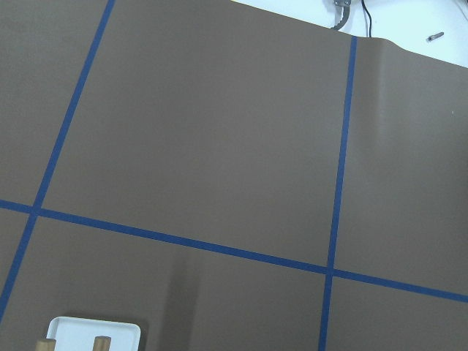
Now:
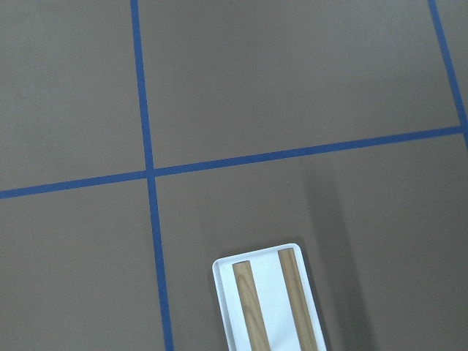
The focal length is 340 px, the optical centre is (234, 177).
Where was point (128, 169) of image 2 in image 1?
[16, 199]
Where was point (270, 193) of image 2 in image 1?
[138, 269]
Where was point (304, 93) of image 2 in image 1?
[206, 189]
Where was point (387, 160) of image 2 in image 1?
[253, 276]
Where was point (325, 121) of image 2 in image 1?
[213, 220]
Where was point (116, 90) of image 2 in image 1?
[40, 123]
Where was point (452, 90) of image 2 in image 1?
[331, 233]
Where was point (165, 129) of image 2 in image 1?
[68, 175]
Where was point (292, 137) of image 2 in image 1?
[179, 224]
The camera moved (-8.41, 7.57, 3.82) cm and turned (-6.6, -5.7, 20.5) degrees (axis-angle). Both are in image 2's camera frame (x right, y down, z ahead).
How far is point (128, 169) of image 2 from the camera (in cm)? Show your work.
Same point in image 1: (16, 199)
Lens distortion: small
Without the rotation = (16, 199) rotated by (6.6, 5.7, -20.5) degrees = (76, 225)
Shift in y = 225 - 169 = 56 px
Pixels from centre = 225 - 177 = 48 px
Depth = (focal length * move down - pixels from centre * move ahead) / shift = (340 * 7.57 - 48 * 3.82) / 56 = (2573.8 - 183.36) / 56 = 2390.44 / 56 = 42.7 cm
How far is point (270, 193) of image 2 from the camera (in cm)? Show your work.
Same point in image 1: (138, 269)
Lens distortion: small
Without the rotation = (138, 269) rotated by (6.6, 5.7, -20.5) degrees = (205, 248)
Shift in x = 205 - 270 = -65 px
Pixels from centre = 205 - 234 = -29 px
Depth = (focal length * move right - pixels from centre * move ahead) / shift = (340 * (-8.41) - (-29) * 3.82) / (-65) = (-2859.4 - (-110.78)) / (-65) = -2748.62 / (-65) = 42.3 cm
